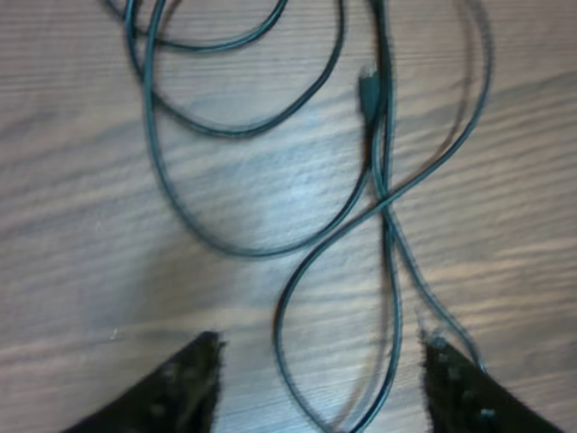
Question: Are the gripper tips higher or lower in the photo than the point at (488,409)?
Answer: In the photo, the gripper tips appear higher than the point at (488,409).

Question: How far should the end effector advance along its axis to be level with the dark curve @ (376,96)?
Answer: That'd be 18.3 centimetres.

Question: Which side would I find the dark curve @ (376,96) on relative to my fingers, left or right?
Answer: It's right for the dark curve @ (376,96).

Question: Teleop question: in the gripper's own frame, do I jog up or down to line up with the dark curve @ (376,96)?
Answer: Go up.

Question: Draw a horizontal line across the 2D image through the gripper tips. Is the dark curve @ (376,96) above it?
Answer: Yes.

